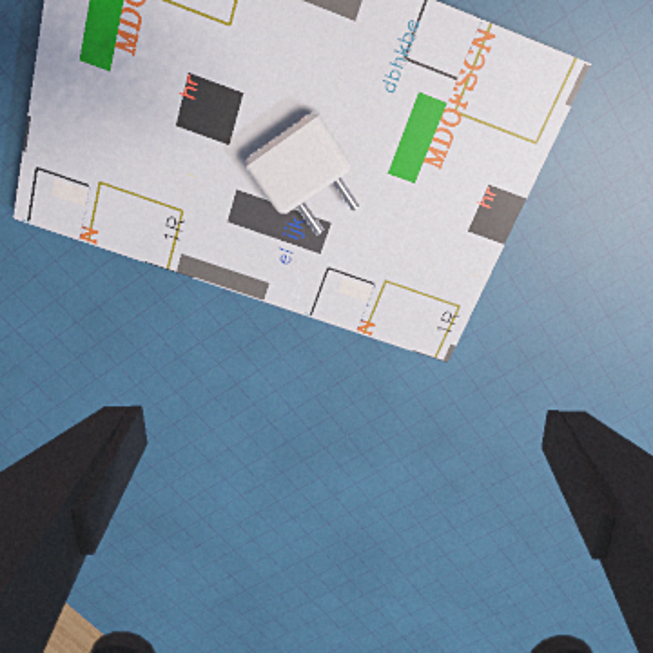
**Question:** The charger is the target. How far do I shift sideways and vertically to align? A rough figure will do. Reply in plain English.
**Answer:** Translate 2 centimeters left and 1 centimeter up.

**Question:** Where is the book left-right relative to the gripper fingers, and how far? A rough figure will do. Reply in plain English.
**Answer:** Roughly 4 centimeters left.

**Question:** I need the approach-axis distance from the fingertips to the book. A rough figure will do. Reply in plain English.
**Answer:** About 19 centimeters.

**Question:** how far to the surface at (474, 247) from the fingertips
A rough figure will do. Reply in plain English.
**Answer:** Something like 20 centimeters.

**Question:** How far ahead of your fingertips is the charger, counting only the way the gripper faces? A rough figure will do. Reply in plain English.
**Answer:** 18 centimeters along the approach axis.

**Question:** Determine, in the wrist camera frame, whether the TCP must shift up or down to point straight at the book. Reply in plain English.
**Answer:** Nudge it up.

